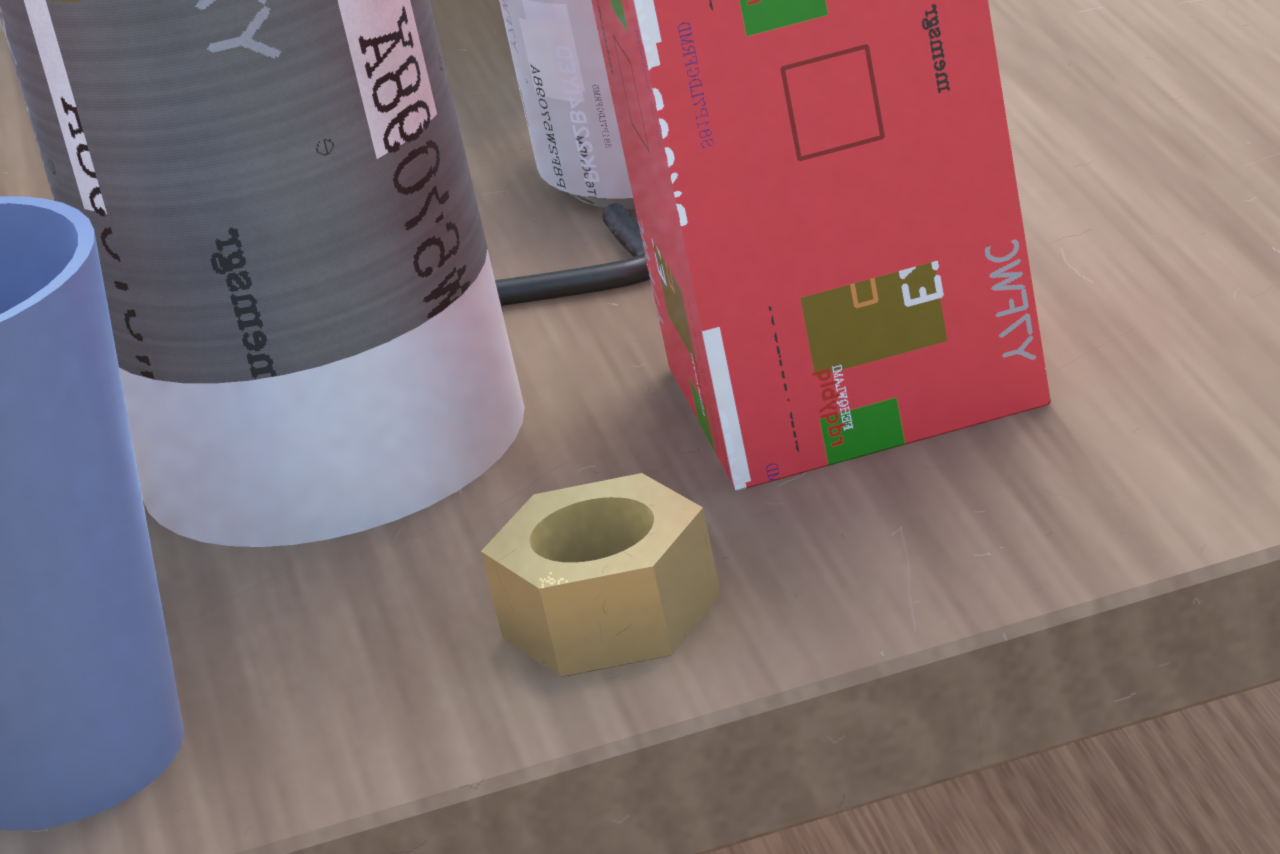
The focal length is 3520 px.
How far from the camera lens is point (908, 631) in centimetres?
67.2

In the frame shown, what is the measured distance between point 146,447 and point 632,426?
0.346 ft

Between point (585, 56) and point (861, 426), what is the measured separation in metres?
0.158

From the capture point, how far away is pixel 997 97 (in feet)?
2.324

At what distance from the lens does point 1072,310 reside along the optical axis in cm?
77.8

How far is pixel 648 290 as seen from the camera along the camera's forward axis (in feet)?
2.723

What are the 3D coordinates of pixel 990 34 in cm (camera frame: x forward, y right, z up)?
(70.2, 7.0, 7.8)

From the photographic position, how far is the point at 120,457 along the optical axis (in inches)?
25.70

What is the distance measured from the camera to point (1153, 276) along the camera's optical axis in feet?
2.577

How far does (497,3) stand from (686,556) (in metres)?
0.374

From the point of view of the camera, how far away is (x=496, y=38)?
0.998 m

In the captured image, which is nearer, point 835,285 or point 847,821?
point 835,285

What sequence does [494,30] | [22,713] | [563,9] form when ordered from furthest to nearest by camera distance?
1. [494,30]
2. [563,9]
3. [22,713]

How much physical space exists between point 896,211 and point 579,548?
0.309 ft

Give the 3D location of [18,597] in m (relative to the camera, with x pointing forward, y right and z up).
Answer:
(0.642, -0.113, -0.031)

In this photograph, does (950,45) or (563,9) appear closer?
(950,45)

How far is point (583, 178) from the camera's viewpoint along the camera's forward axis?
2.849 ft
